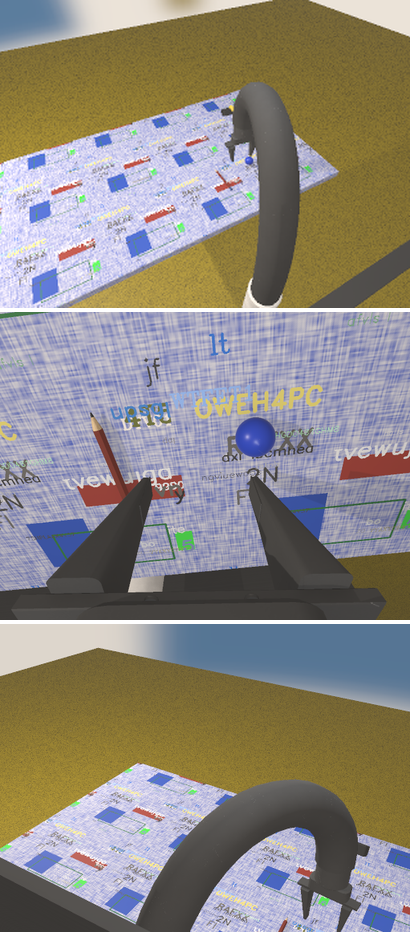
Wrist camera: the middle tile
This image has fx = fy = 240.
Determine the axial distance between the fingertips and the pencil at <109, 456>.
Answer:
Roughly 5.5 cm
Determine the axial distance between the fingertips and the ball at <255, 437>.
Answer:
Roughly 3.3 cm
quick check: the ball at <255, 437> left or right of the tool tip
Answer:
Right
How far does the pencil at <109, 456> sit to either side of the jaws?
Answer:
Left 8.3 cm
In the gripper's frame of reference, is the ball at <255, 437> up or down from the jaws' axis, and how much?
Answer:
Up 2.3 cm
